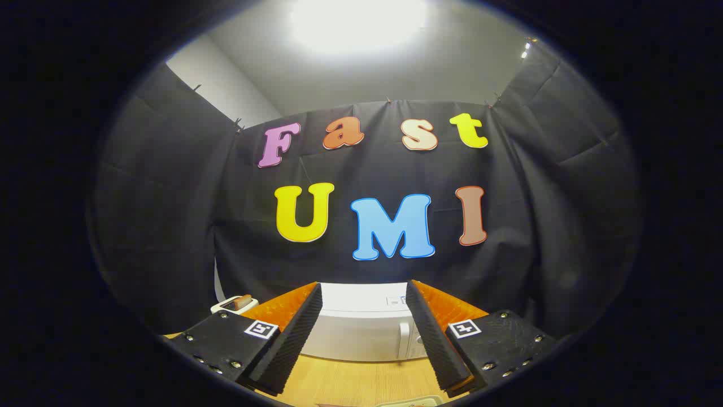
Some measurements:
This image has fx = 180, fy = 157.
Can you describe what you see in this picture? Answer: Colourful letters spelling "Fast UMI" hang on a black cloth backdrop, with a white, box-like appliance on a light wood-coloured surface below them and two gripper fingers in the foreground.
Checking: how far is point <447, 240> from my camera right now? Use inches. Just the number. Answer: 28.7
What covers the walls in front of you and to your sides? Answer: Black fabric
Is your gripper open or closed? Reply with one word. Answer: Open
